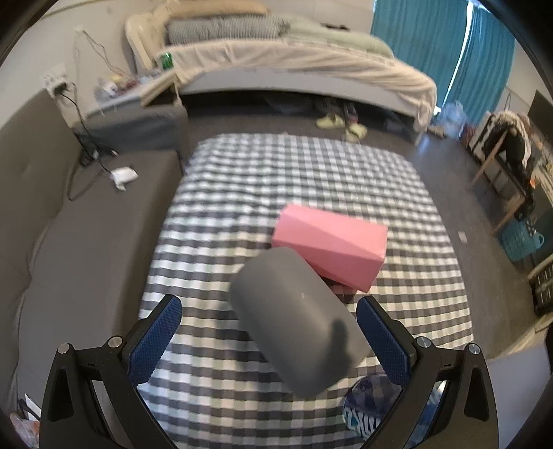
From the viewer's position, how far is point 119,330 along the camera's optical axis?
1.182ft

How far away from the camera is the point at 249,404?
13.9 centimetres

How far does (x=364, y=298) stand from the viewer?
10.0 cm

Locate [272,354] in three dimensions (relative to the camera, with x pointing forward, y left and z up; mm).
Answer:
(124, -2, -77)

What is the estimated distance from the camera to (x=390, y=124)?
1375 mm

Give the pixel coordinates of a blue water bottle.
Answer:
(376, 407)

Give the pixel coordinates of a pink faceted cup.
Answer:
(331, 245)

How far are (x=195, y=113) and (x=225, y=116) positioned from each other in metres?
0.274

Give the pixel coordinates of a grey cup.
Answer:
[297,321]

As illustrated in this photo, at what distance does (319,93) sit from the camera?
1.123m

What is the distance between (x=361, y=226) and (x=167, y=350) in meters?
0.206

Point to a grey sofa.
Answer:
(69, 241)

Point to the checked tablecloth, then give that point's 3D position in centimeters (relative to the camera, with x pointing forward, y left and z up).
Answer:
(276, 180), at (27.7, -1.0, 7.6)

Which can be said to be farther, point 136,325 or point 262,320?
point 262,320

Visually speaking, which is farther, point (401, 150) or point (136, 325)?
point (401, 150)

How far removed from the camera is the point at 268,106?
146.6 centimetres

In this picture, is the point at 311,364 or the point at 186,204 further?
the point at 186,204

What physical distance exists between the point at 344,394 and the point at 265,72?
1.450m

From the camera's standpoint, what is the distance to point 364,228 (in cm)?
16.7

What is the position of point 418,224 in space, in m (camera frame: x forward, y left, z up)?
(0.249, -0.213, 0.018)

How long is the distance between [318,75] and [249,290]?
139.8cm

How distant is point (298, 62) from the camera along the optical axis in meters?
0.960
